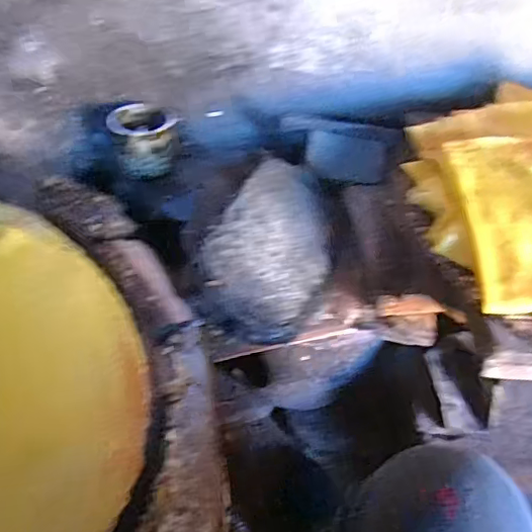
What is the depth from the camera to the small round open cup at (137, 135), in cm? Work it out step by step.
Edge pixels: (141, 102), (141, 179)
Physical span across the line of sight ≈ 11.6 cm
Span in pixels = 179 − 102 = 77 px
Focal length ≈ 570 px
Distance from the camera = focal length × physical span ÷ span in pixels = 570 × 11.6 ÷ 77 = 85.9 cm
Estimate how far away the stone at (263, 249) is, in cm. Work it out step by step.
Edge pixels: (269, 156), (267, 343)
Physical span across the line of sight ≈ 23.3 cm
Span in pixels = √((269 − 267)² + (343 − 156)²) = 187 px
Distance from the camera = focal length × physical span ÷ span in pixels = 570 × 23.3 ÷ 187 = 71.0 cm
